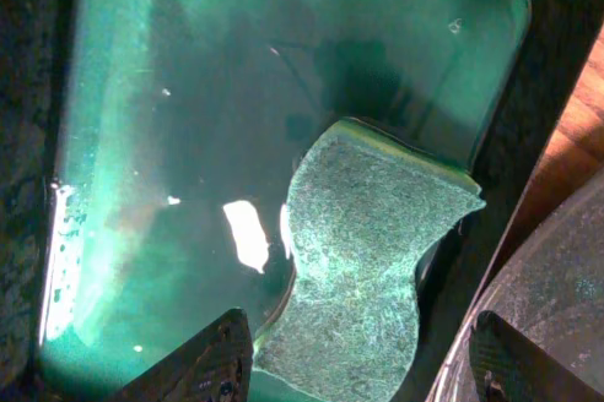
fingers to the green sponge at [359, 251] how far
Tell me briefly.
=> It's 6.5 cm.
How far is it, along the gripper's heading, from the fingertips to the small rectangular green tray at [555, 80]? Tell me briefly.
=> Close to 7.3 cm.
Is the small rectangular green tray at [555, 80] to your left, gripper-wise?
=> nope
